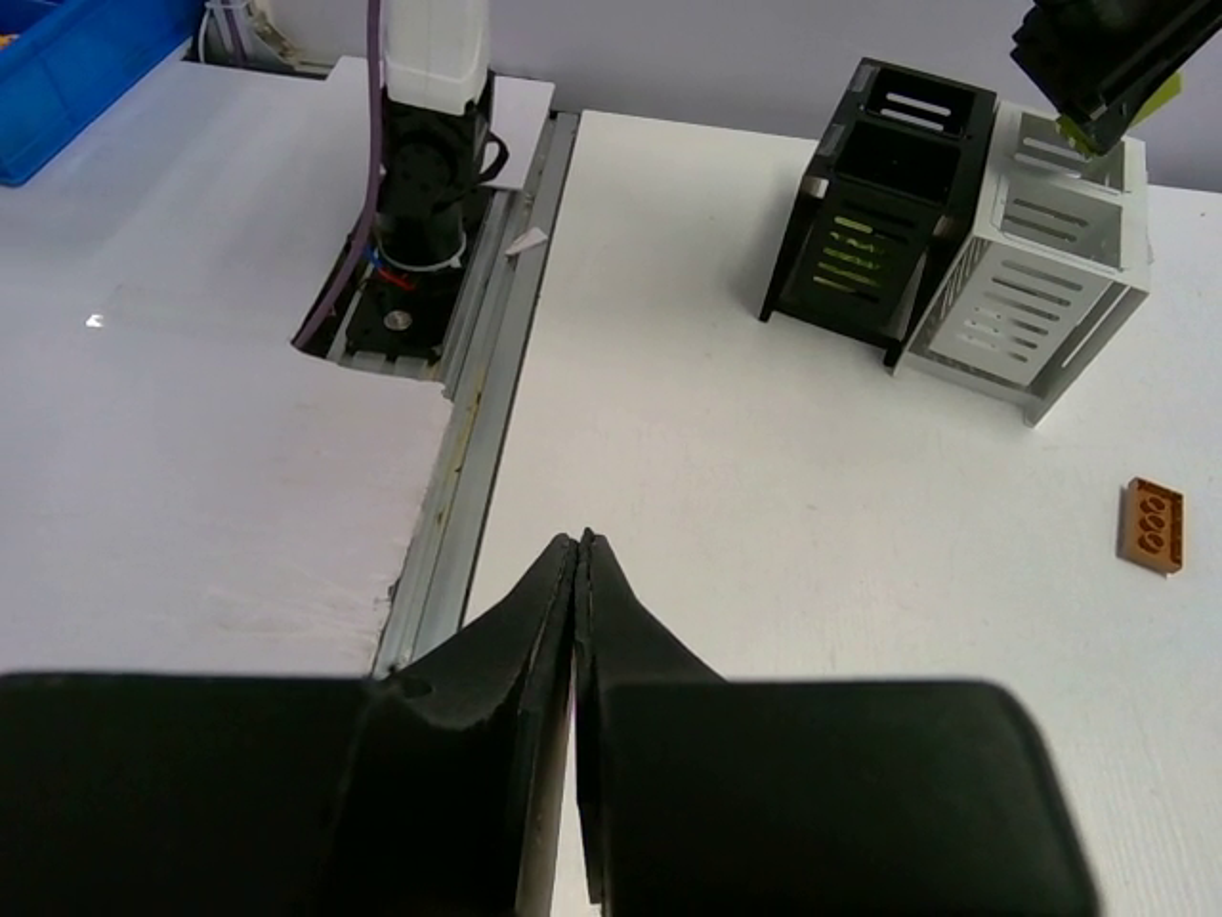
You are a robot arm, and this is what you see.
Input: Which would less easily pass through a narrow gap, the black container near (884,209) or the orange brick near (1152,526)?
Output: the black container
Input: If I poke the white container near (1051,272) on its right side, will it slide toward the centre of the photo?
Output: yes
